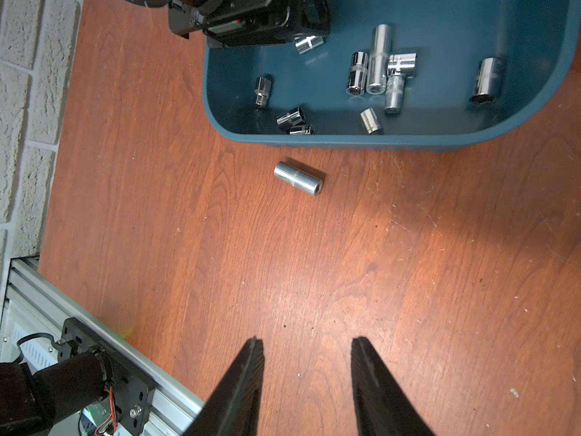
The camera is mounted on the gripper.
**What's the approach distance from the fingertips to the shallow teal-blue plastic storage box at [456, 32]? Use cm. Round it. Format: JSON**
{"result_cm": 17}

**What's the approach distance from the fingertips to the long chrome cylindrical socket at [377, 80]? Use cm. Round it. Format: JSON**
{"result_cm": 17}

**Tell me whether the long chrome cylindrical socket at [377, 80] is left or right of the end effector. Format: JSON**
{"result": "right"}

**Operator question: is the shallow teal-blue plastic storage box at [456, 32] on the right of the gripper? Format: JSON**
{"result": true}

